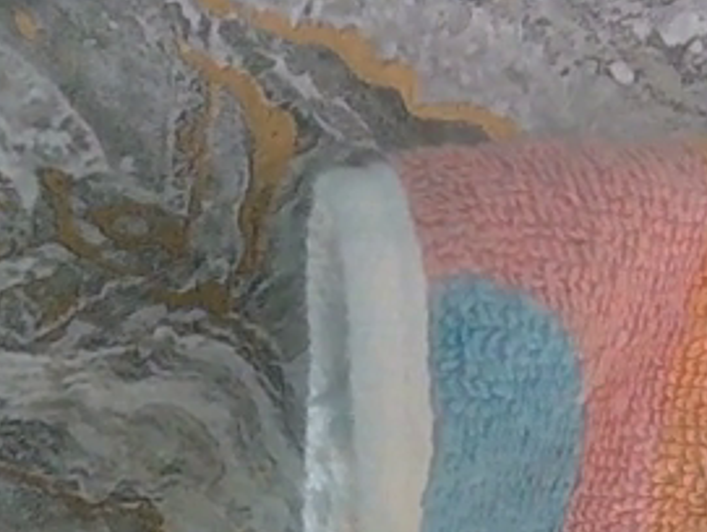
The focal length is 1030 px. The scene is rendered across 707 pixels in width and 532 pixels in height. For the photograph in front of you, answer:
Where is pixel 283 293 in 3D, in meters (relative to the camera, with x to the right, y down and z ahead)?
(-0.007, 0.003, 0.108)

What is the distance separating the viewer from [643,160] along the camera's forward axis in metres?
0.102

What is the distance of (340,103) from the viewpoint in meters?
0.108

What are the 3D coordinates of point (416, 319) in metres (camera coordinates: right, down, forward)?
(0.006, 0.005, 0.090)

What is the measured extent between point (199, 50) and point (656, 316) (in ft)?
0.171

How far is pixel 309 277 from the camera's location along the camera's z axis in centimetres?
10.1

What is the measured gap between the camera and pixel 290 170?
107 mm

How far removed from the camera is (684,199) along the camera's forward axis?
10.1 cm

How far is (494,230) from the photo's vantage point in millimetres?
96

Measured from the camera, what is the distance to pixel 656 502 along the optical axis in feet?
0.331

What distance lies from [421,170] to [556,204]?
1.3 centimetres

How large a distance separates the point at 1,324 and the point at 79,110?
0.87 inches

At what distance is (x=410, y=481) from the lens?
8.9 cm

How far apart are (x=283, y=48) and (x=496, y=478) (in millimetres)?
48

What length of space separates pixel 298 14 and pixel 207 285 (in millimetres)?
29

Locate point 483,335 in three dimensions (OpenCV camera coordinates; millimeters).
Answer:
(12, 6, 94)

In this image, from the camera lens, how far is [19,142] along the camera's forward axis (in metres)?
0.102
